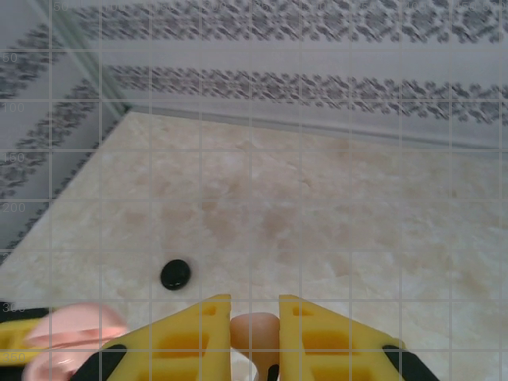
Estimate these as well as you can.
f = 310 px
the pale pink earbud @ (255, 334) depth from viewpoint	88 millimeters
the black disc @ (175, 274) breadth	47 millimeters
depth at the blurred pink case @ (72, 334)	158 millimeters
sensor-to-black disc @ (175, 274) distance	480 millimeters
